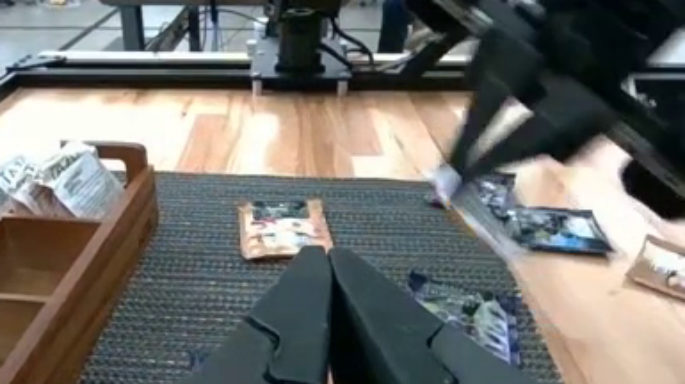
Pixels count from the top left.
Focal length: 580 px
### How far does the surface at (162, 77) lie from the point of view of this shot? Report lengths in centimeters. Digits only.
73.4

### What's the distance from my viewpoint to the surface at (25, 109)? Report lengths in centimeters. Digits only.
64.8

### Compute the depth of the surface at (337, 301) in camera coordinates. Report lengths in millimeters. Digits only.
86

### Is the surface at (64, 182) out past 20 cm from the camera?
Yes

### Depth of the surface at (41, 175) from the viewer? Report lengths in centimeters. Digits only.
33.9

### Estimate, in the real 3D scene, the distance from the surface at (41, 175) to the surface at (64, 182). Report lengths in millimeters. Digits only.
14

